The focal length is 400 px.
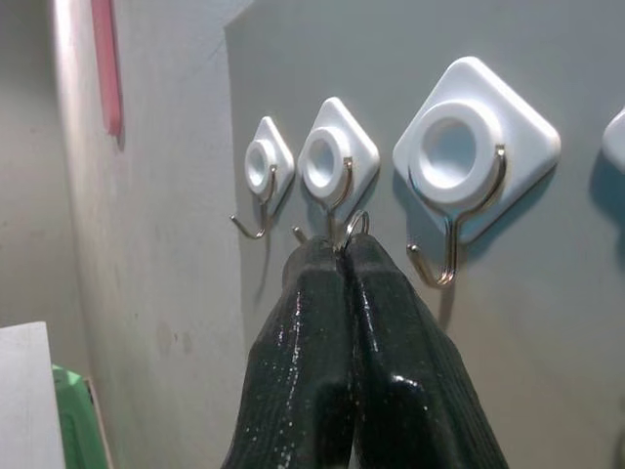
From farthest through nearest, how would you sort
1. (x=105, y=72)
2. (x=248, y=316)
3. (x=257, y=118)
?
(x=105, y=72), (x=248, y=316), (x=257, y=118)

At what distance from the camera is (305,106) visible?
17.9 centimetres

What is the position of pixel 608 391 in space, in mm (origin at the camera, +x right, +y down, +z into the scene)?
(68, 37, 90)

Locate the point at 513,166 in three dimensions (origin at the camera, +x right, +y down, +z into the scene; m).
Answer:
(0.051, -0.016, 0.100)

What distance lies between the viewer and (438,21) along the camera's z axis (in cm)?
11.7

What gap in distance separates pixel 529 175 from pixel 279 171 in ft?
0.401

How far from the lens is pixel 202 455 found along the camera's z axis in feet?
1.230

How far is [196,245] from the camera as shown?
33.4cm

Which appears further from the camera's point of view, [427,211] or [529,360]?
[427,211]

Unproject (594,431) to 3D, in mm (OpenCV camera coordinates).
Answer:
(67, 48, 94)

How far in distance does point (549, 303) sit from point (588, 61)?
0.057 metres

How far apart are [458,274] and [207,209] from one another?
223mm

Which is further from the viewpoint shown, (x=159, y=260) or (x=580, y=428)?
(x=159, y=260)

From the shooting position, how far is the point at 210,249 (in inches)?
12.11

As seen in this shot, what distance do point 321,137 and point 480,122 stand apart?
0.070m

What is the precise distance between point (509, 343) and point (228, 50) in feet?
0.725

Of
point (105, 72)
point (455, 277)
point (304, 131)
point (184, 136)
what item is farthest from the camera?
point (105, 72)

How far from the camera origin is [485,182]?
0.103 metres

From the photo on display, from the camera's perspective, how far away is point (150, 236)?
47.0 centimetres

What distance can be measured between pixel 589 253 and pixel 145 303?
54.9cm

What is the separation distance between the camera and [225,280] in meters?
0.288

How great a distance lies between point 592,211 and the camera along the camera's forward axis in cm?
9.0

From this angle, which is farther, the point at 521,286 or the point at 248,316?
the point at 248,316
